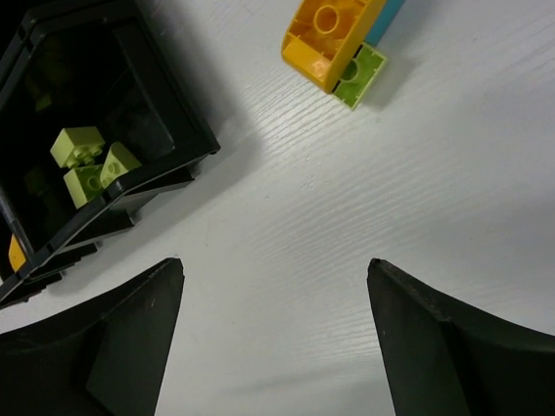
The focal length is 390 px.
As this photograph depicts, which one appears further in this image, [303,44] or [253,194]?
[253,194]

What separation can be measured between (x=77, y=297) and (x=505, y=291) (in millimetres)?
420

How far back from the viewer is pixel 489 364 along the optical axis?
0.06 m

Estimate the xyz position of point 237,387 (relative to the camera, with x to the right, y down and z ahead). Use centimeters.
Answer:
(-3.5, 15.7, 33.3)

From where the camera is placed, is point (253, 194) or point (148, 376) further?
point (253, 194)

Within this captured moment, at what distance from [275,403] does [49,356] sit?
28.8 cm

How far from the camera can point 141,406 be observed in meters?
0.11

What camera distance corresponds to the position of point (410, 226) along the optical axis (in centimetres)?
22.8

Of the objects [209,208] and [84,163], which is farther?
[84,163]

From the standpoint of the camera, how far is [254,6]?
0.24m

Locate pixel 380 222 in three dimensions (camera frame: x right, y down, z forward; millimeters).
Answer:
(63, 9, 236)

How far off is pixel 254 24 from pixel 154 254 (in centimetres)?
21.2

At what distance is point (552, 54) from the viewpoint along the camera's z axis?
0.18 meters

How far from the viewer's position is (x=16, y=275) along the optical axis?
32.6 cm

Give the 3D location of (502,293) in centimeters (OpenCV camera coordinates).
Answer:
(12.4, 4.7, 21.0)

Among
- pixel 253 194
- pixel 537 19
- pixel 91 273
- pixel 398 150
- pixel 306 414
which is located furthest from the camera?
pixel 91 273

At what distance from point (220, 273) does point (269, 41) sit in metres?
0.18

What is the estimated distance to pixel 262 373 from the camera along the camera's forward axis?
0.31 m

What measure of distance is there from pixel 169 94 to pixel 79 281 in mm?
275

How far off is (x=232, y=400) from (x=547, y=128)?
1.027ft

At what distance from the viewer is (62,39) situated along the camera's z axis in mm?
246

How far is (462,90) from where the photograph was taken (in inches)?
7.81

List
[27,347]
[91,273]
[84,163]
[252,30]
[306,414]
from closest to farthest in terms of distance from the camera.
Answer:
1. [27,347]
2. [252,30]
3. [306,414]
4. [84,163]
5. [91,273]
